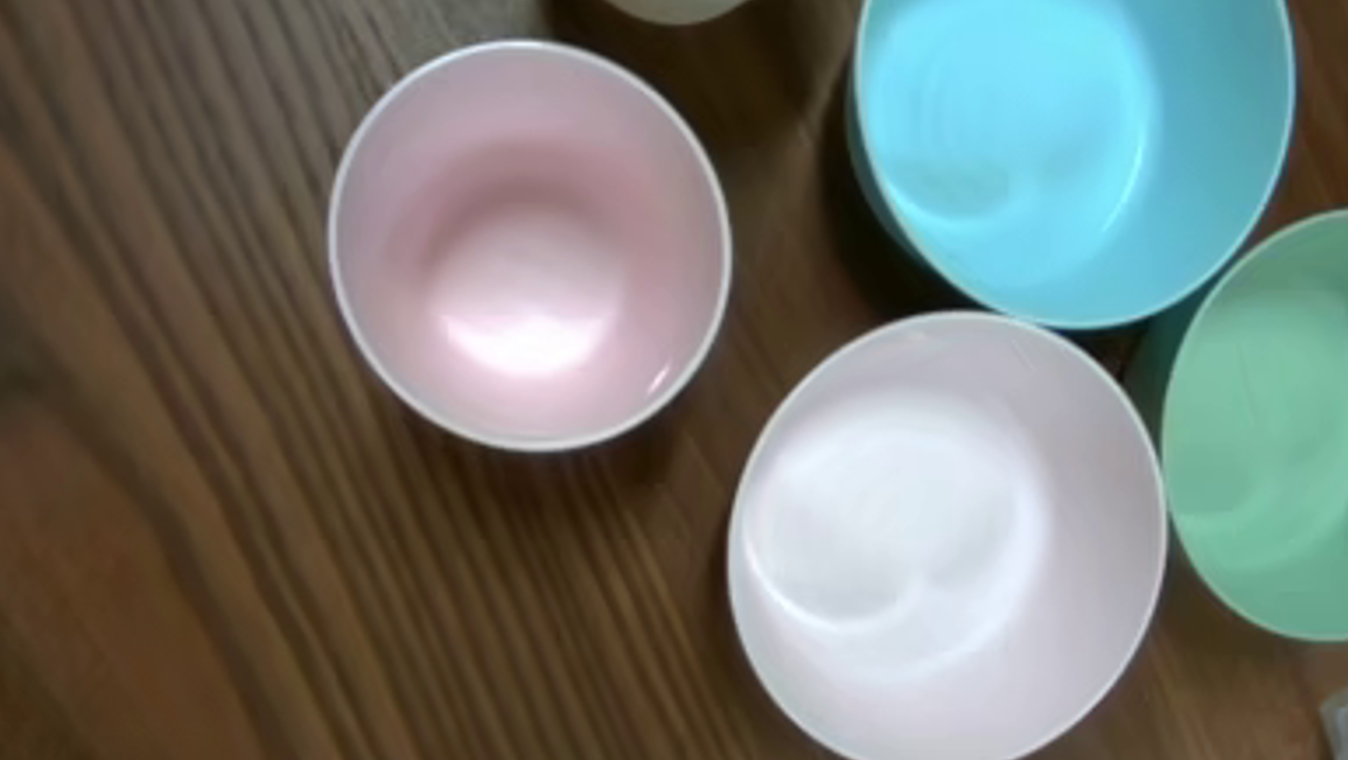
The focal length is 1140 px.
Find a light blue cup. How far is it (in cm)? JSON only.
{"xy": [1076, 75], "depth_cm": 32.4}
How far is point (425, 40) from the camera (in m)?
0.28
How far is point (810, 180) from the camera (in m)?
0.31
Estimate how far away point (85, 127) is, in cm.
26.9
